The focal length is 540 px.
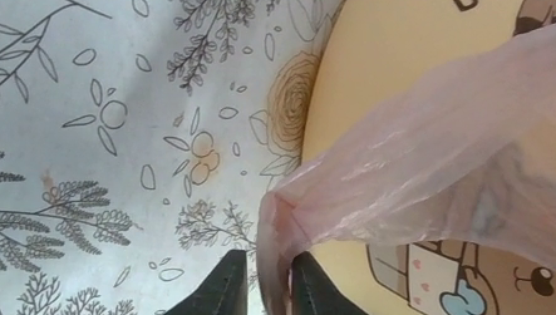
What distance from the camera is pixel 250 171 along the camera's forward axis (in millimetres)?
199

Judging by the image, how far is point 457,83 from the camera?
14.2 centimetres

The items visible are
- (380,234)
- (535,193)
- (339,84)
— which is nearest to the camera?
(535,193)

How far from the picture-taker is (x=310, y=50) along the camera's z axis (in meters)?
0.21

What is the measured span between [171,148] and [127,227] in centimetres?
2.7

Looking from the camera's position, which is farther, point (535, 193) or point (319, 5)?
point (319, 5)

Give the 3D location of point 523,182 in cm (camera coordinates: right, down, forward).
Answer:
(6.2, 0.6, 13.6)

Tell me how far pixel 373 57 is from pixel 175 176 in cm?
8.0

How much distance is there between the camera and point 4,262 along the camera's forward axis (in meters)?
0.13

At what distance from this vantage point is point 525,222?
14.0 centimetres

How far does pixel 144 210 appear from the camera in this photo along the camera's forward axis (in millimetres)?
163

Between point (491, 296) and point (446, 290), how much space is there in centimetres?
1.6

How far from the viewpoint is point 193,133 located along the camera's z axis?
17.0 centimetres

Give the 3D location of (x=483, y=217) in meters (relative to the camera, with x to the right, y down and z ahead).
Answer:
(0.056, 0.016, 0.146)

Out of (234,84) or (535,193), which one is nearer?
(535,193)

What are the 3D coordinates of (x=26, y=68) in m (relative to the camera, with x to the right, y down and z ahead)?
(-0.057, -0.020, 0.122)

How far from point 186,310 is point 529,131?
0.308 feet

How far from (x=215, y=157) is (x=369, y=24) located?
73 mm

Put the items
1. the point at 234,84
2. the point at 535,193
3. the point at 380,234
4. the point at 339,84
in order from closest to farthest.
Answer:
the point at 535,193
the point at 380,234
the point at 234,84
the point at 339,84

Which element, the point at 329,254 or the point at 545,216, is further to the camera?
the point at 329,254

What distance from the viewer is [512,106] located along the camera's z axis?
135 mm

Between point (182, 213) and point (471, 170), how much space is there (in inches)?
3.57

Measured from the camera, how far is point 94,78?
0.14 m
